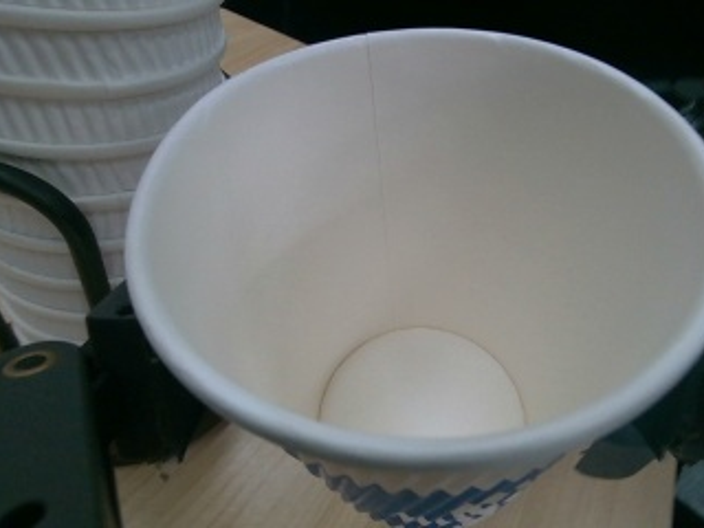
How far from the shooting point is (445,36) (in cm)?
8.3

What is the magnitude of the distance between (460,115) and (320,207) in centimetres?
3.3

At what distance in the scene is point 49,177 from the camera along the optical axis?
11.5 cm

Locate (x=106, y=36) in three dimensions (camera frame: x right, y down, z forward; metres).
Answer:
(-0.051, -0.048, 0.101)

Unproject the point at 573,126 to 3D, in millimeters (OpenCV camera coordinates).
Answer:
(37, -23, 78)

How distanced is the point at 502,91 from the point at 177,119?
0.082 meters

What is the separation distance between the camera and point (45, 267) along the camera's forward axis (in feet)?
0.443

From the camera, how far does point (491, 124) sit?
8.7cm

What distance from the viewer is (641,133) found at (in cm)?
6.9

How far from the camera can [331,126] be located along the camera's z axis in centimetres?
9.0

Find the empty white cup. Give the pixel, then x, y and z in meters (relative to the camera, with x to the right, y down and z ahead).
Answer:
(436, 254), at (0.020, -0.002, 0.114)

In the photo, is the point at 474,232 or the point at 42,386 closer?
the point at 42,386

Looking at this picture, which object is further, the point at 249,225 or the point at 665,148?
the point at 249,225

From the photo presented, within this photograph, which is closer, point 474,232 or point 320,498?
point 474,232

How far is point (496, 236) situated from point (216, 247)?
57 mm

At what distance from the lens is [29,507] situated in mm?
51

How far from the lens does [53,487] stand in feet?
0.172

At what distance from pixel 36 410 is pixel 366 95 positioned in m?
0.071
